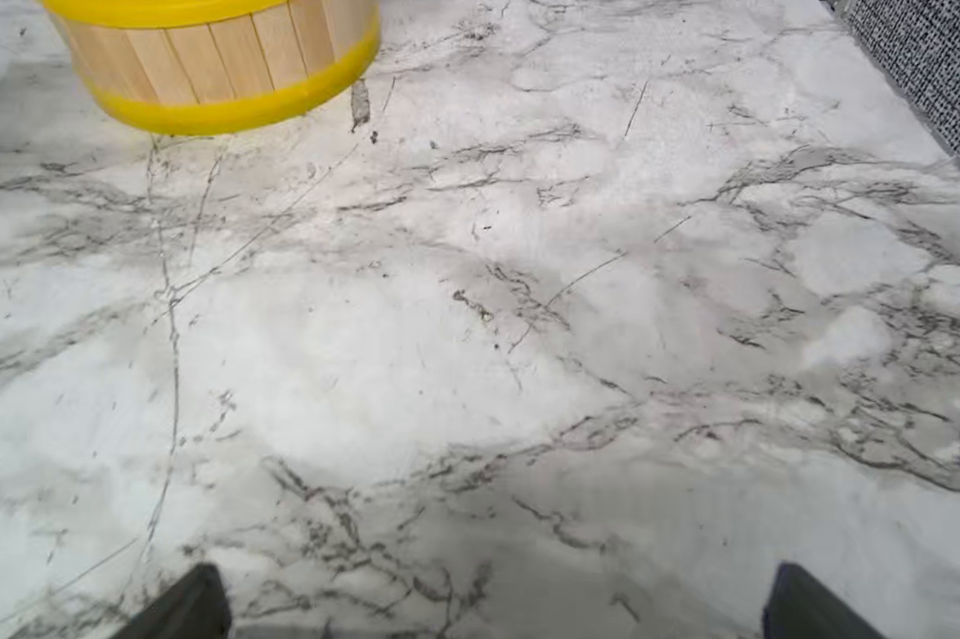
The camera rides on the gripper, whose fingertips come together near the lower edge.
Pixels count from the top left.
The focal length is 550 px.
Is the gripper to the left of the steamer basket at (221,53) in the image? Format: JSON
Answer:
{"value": false}
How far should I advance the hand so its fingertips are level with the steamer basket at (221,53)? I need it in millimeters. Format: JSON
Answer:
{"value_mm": 208}
